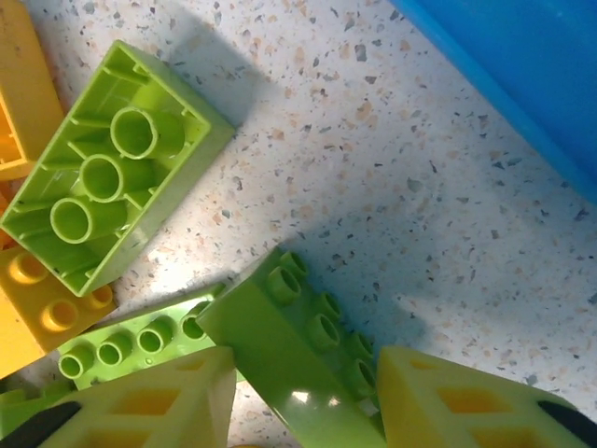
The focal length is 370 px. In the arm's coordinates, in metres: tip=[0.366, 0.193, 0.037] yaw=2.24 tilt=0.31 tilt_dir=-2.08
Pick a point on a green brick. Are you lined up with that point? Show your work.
Green brick: pixel (162, 333)
Where the gripper would land: (305, 363)
Error right in the image ≈ -0.046 m
Error up in the image ≈ -0.002 m
Image right, in the arm's axes = (cos(yaw), sin(yaw)) = (cos(2.24), sin(2.24)) = (-0.620, 0.784)
Image up, in the arm's axes = (-sin(yaw), cos(yaw)) = (-0.784, -0.620)
Move = error right × image right + error up × image up = -0.046 × (-0.620, 0.784) + (-0.002) × (-0.784, -0.620) = (0.030, -0.035) m
Goal = tip + move = (0.366, 0.193) + (0.030, -0.035) = (0.396, 0.158) m
Length of the move = √(0.030² + (-0.035)²) = 0.046 m
Lined up (within 0.02 m)? 0.046 ≥ 0.02, so no
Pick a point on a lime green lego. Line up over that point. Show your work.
Lime green lego: pixel (140, 135)
Where the gripper would land: (305, 363)
Error right in the image ≈ -0.045 m
Error up in the image ≈ 0.059 m
Image right, in the arm's axes = (cos(yaw), sin(yaw)) = (cos(2.24), sin(2.24)) = (-0.620, 0.784)
Image up, in the arm's axes = (-sin(yaw), cos(yaw)) = (-0.784, -0.620)
Move = error right × image right + error up × image up = -0.045 × (-0.620, 0.784) + 0.059 × (-0.784, -0.620) = (-0.018, -0.072) m
Goal = tip + move = (0.366, 0.193) + (-0.018, -0.072) = (0.348, 0.121) m
Length of the move = √((-0.018)² + (-0.072)²) = 0.074 m
Lined up already (within 0.02 m)? 0.074 ≥ 0.02, so no
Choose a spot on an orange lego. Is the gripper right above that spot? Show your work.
Orange lego: pixel (32, 114)
Where the gripper would land: (305, 363)
Error right in the image ≈ -0.077 m
Error up in the image ≈ 0.065 m
Image right, in the arm's axes = (cos(yaw), sin(yaw)) = (cos(2.24), sin(2.24)) = (-0.620, 0.784)
Image up, in the arm's axes = (-sin(yaw), cos(yaw)) = (-0.784, -0.620)
Move = error right × image right + error up × image up = -0.077 × (-0.620, 0.784) + 0.065 × (-0.784, -0.620) = (-0.003, -0.101) m
Goal = tip + move = (0.366, 0.193) + (-0.003, -0.101) = (0.363, 0.092) m
Length of the move = √((-0.003)² + (-0.101)²) = 0.101 m
Lined up (within 0.02 m)? 0.101 ≥ 0.02, so no
